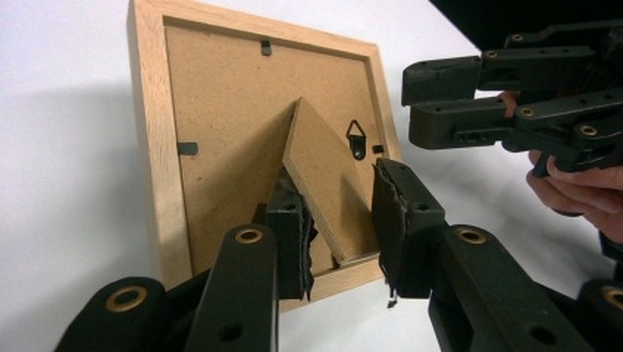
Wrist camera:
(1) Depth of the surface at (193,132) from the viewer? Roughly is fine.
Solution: 0.10m
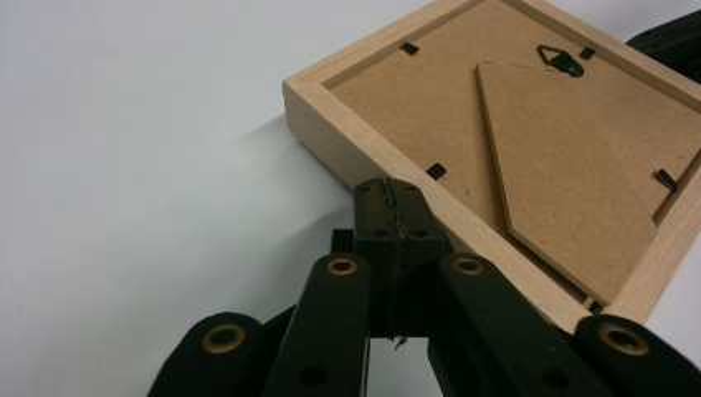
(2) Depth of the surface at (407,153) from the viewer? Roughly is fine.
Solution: 0.10m
